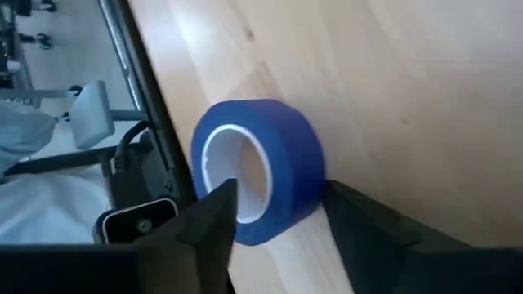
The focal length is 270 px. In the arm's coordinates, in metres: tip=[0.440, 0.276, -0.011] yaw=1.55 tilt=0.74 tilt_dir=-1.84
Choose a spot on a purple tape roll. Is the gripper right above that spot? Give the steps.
Purple tape roll: pixel (277, 155)
Where the gripper would land: (285, 190)
Error right in the picture ≈ 0.002 m
Error up in the picture ≈ 0.017 m
Picture right, in the arm's axes = (cos(yaw), sin(yaw)) = (cos(1.55), sin(1.55)) = (0.021, 1.000)
Picture up, in the arm's axes = (-sin(yaw), cos(yaw)) = (-1.000, 0.021)
Move = error right · picture right + error up · picture up = 0.002 · (0.021, 1.000) + 0.017 · (-1.000, 0.021) = (-0.017, 0.002) m
New position = tip + move = (0.440, 0.276) + (-0.017, 0.002) = (0.423, 0.278) m
Length of the move = √((-0.017)² + 0.002²) = 0.017 m
Lined up (within 0.02 m)? 0.017 < 0.02, so yes
